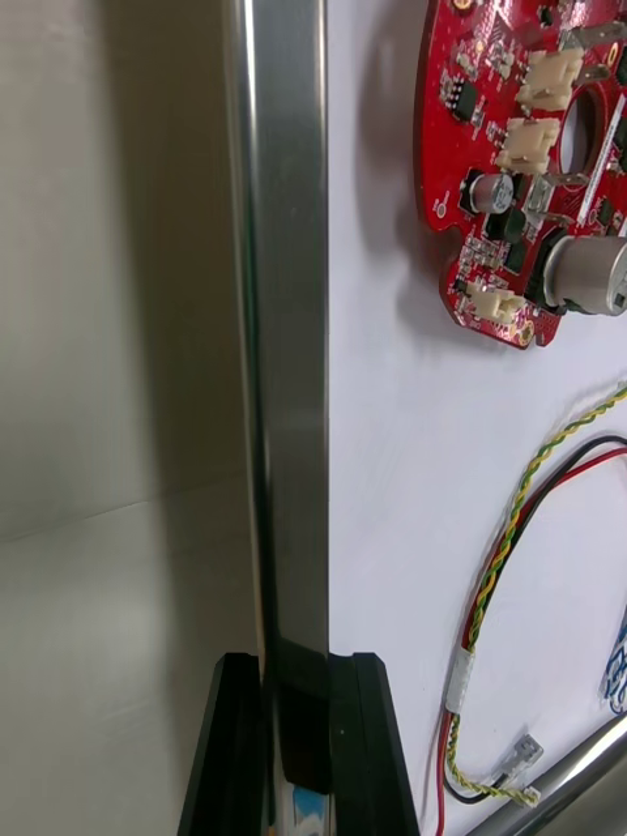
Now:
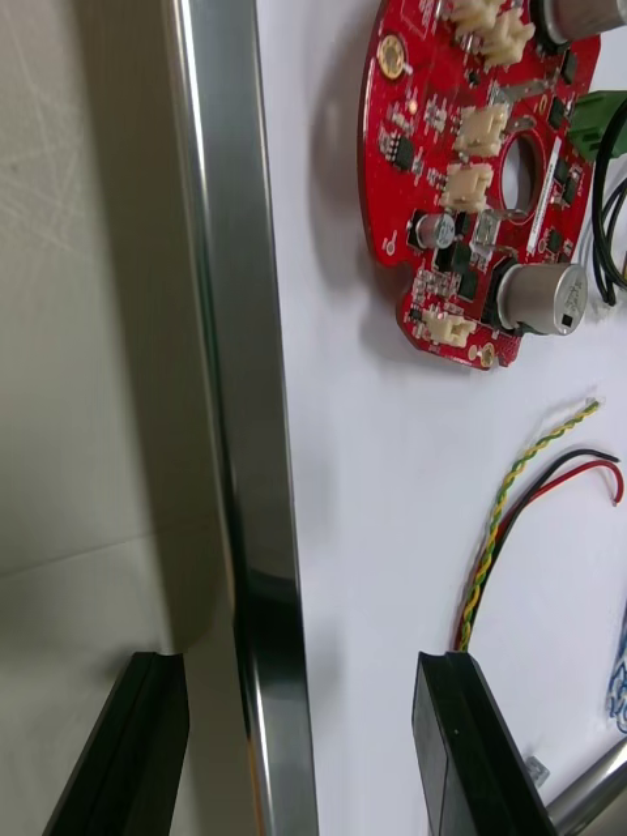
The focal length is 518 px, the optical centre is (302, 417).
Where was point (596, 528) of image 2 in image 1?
out of view
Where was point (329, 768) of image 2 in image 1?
[438, 658]
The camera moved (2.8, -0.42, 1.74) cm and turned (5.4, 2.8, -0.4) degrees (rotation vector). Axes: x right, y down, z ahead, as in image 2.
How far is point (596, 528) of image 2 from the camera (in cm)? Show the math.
Match in image 1: out of view, so can't triangulate
Estimated depth ≈ 19.0 cm
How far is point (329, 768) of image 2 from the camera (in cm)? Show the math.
Match in image 1: (438, 658)
Lens distortion: small
Corrected for the turn = (438, 658) rotated by (-5.4, -2.8, 0.4) degrees = (415, 718)
Shift in x = 415 - 329 = 86 px
Pixels from centre = 415 - 302 = 113 px
Depth = (focal length · move right - pixels from centre · move ahead) / shift = (518 · 2.8 - 113 · 1.74) / 86 = (1450.4 - 196.62) / 86 = 1253.78 / 86 = 14.6 cm
